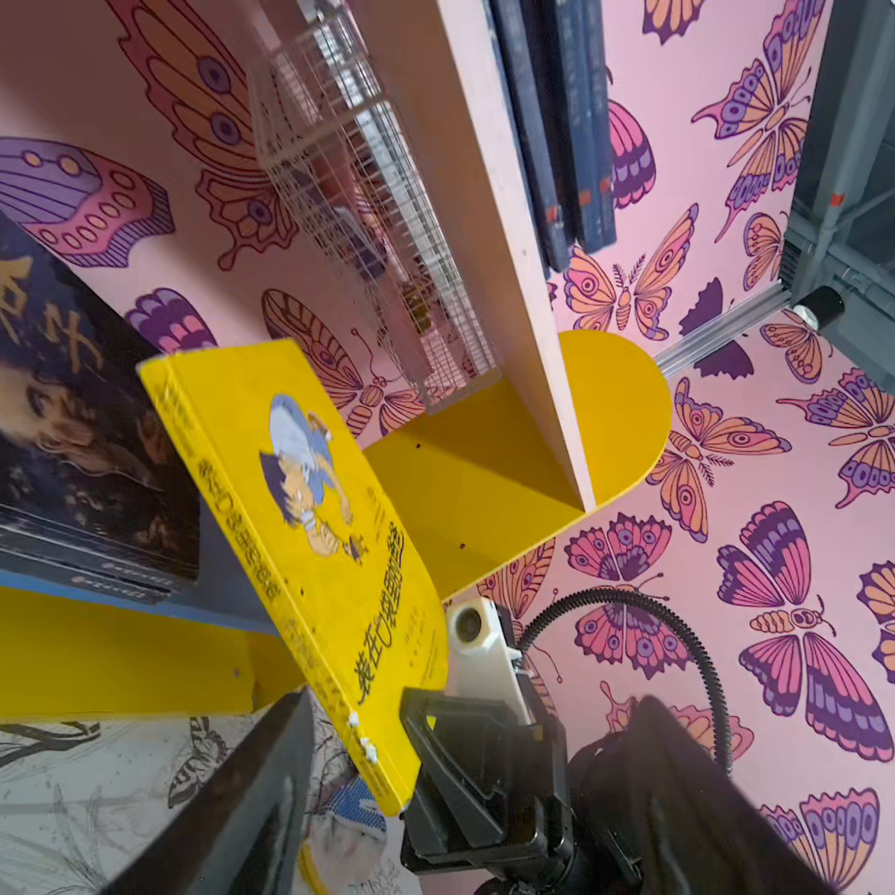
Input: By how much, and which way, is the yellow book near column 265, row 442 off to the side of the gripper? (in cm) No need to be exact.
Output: It comes to 9 cm to the left.
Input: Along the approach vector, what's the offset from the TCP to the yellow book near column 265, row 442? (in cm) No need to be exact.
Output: Roughly 14 cm.
